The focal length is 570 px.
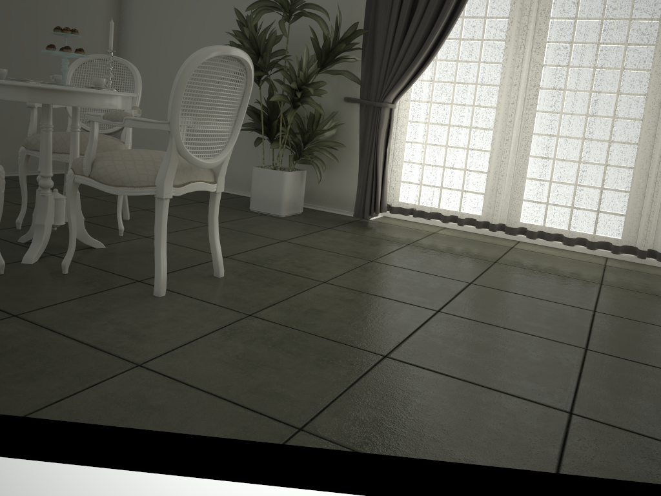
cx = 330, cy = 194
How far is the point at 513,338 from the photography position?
2.31m

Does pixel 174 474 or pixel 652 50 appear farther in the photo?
pixel 652 50

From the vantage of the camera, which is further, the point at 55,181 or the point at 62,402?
the point at 55,181

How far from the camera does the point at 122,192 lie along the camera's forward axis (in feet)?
7.79

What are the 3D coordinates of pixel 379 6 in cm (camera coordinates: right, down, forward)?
(37, -140, 424)

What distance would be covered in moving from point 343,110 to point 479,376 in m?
3.12

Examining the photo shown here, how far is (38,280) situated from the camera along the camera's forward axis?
244 centimetres

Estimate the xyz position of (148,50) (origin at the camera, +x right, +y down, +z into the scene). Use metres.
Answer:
(-1.81, -1.44, 5.69)

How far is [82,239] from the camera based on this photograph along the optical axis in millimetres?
2962

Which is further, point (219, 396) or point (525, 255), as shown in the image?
point (525, 255)

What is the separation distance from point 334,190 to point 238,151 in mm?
1047

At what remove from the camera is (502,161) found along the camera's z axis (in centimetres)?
407

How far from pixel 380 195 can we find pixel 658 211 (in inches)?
73.1

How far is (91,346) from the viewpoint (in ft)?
6.11

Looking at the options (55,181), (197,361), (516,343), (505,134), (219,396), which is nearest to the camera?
(219,396)

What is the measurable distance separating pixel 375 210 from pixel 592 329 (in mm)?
2016

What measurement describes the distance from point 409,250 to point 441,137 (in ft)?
3.43

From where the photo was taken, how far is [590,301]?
295cm

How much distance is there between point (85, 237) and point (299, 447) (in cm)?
188

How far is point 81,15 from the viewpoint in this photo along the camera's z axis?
5.45m

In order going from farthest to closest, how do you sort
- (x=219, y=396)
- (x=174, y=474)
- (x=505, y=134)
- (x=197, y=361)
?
(x=505, y=134)
(x=197, y=361)
(x=219, y=396)
(x=174, y=474)

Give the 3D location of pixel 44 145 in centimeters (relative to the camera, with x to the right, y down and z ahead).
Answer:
(-136, -23, 271)

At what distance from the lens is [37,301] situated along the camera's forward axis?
86.5 inches
